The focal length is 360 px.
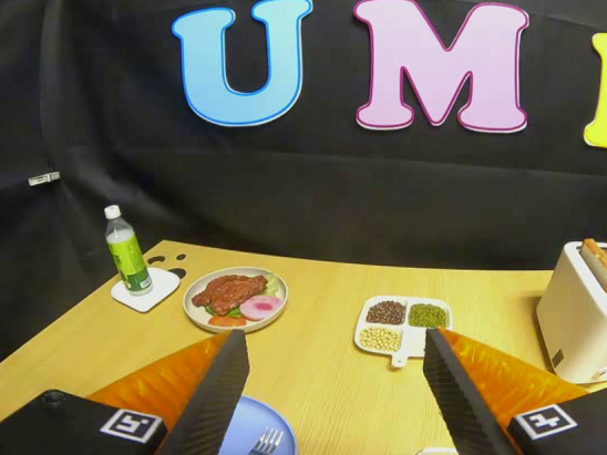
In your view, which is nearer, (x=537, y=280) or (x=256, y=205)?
(x=537, y=280)

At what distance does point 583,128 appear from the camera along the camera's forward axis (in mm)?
589

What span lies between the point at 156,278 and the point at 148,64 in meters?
0.59

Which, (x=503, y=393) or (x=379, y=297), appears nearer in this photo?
(x=503, y=393)

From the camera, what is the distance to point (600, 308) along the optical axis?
30.4 cm

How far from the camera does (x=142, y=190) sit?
934 millimetres

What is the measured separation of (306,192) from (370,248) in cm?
21.2

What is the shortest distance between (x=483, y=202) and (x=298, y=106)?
467 millimetres

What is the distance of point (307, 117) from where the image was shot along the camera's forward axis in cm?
73.3

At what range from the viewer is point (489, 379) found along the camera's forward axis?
99mm

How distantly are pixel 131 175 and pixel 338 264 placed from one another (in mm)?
619

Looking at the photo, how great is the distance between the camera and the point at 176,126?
0.82 metres

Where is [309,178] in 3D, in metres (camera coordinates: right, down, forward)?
(0.013, -0.123, 0.793)

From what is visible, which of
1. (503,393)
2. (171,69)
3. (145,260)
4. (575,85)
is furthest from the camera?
(145,260)

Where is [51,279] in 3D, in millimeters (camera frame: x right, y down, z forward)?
(-800, 208, 938)

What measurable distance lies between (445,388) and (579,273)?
41.1 centimetres

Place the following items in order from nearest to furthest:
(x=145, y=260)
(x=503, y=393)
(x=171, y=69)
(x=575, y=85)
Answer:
(x=503, y=393) < (x=575, y=85) < (x=171, y=69) < (x=145, y=260)

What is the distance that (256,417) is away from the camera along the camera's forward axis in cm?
41.4

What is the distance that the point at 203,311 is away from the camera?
66.1 centimetres

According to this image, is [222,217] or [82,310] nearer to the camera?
[82,310]

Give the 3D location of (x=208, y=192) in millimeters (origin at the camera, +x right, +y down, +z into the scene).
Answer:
(-235, -97, 874)

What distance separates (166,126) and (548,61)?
897mm

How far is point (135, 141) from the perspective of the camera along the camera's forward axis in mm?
865
